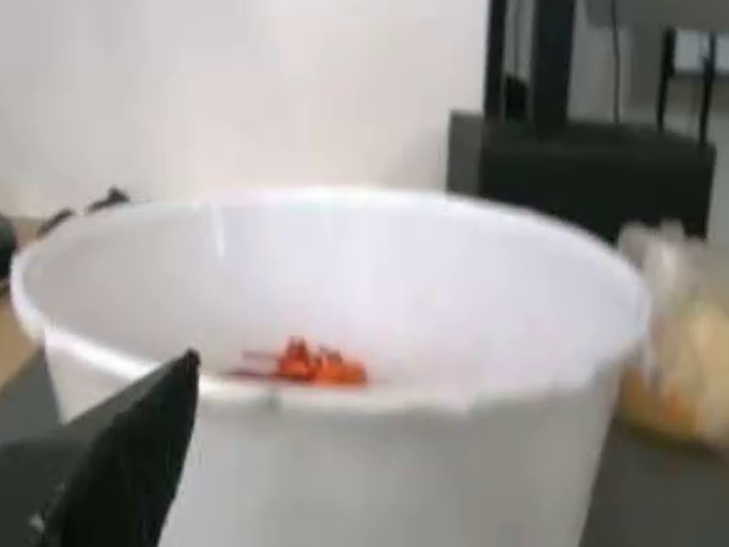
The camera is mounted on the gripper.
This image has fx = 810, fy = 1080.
Do you think pixel 362,259 or pixel 547,334 is closer to the camera? Pixel 547,334
Seen from the camera, which is farther off, pixel 401,116 or pixel 221,521? Pixel 401,116
Estimate the distance from the camera to pixel 337,123. In millimeters, please. No need to be exact. 778 mm
What's the range from the camera to pixel 597,105, in millimeters? No need to be exact. 2744 mm
At what distance from the camera does pixel 322,513 appear, in millimeters? No need to be exact. 211 mm
